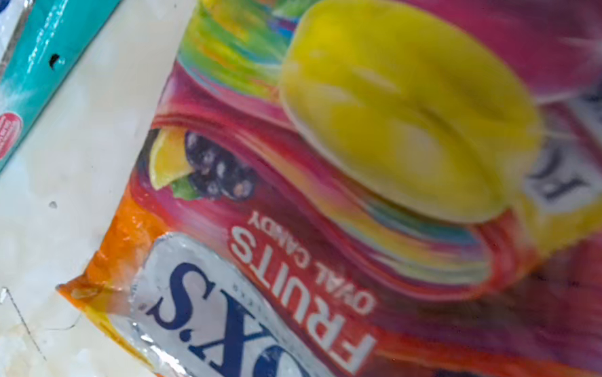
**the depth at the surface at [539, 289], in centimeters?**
It's 9.6cm away.

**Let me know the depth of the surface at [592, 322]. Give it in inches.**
Around 3.8in.

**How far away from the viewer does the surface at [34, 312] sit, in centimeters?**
Its depth is about 16.3cm.

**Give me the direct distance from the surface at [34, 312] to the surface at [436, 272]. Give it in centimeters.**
About 15.1cm apart.

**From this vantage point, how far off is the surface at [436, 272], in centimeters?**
Approximately 9.8cm.

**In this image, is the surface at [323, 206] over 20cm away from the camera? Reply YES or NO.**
NO

